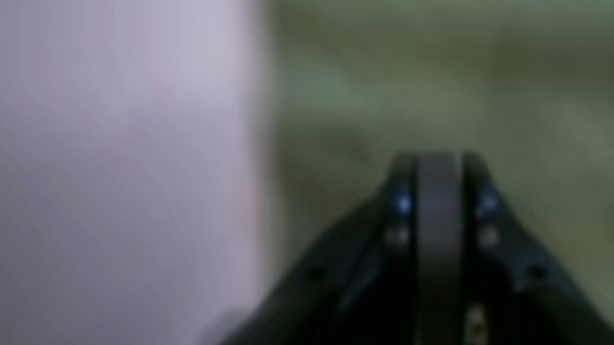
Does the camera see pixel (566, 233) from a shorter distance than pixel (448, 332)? No.
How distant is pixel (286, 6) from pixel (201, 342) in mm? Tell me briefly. Just about 90 millimeters.
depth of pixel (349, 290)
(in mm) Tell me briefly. About 81 millimeters from the camera.
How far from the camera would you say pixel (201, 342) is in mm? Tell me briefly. Close to 149 millimeters.
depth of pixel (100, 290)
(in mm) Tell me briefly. 157 millimeters or so.
